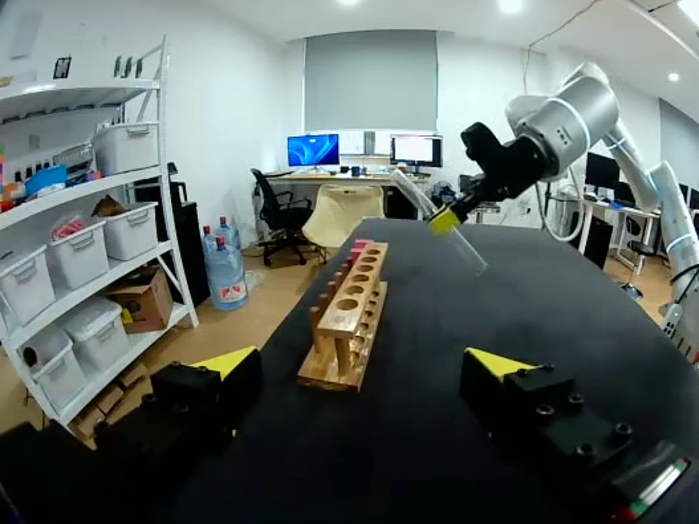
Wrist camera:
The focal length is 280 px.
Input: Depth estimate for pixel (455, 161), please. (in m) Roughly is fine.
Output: 2.7
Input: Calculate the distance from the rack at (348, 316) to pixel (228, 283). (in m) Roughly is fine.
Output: 1.7
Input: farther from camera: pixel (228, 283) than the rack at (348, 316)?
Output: Yes
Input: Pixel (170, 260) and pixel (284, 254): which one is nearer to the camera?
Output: pixel (170, 260)
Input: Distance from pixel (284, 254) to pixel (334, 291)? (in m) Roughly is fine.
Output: 2.5
